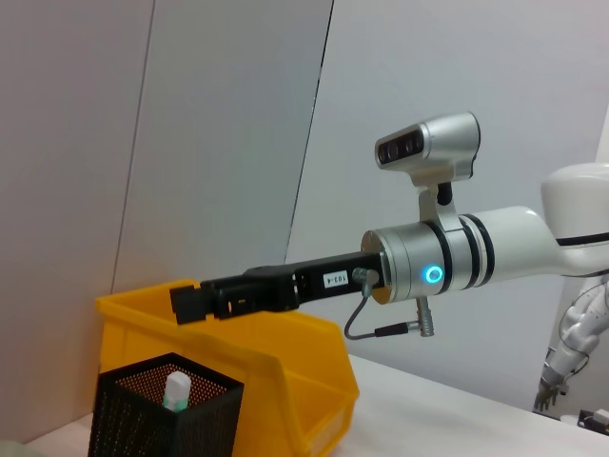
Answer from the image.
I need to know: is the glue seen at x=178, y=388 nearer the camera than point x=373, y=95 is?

Yes

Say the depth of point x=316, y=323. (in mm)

579 mm from the camera.

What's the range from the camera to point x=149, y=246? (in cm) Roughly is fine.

It's 59 cm away.

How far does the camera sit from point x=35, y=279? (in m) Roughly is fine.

I'd say 0.46 m.

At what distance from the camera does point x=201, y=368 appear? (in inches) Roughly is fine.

17 in.

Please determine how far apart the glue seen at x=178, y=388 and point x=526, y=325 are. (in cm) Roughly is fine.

That's roughly 60 cm.

